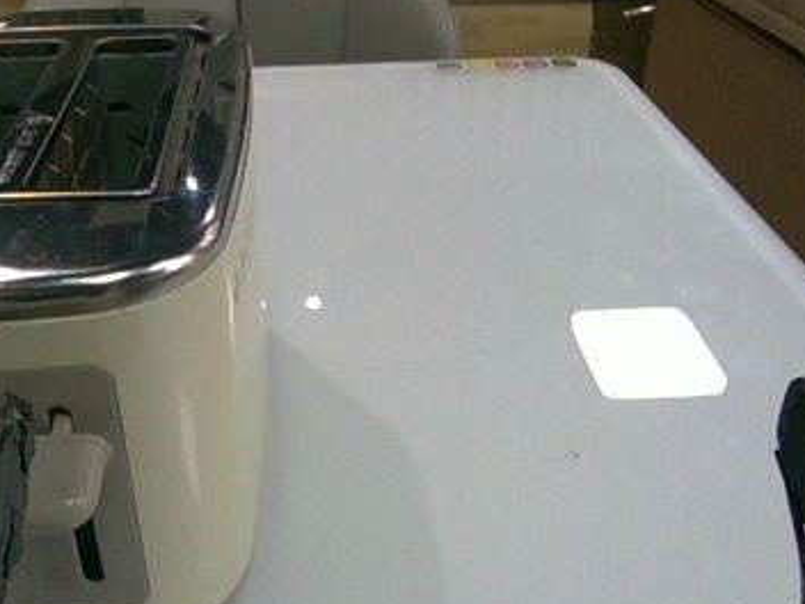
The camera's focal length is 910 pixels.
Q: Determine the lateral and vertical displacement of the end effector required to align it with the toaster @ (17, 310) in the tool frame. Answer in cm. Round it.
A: 8 centimetres left, then 8 centimetres down
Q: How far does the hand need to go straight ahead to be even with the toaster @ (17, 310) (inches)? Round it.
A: 5 inches
